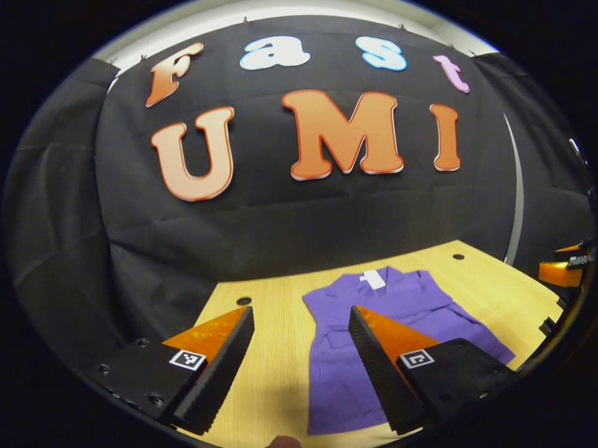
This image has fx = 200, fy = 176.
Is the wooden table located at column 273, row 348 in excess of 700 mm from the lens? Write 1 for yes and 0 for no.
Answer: 0
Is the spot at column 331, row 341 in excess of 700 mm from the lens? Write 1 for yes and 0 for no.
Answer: 0
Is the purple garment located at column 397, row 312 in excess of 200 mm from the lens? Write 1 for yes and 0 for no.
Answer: 1
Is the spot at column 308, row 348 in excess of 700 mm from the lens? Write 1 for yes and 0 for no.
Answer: 0
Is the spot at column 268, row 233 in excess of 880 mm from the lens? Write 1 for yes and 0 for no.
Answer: 0
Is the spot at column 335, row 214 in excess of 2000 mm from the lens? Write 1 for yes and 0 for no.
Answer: 0
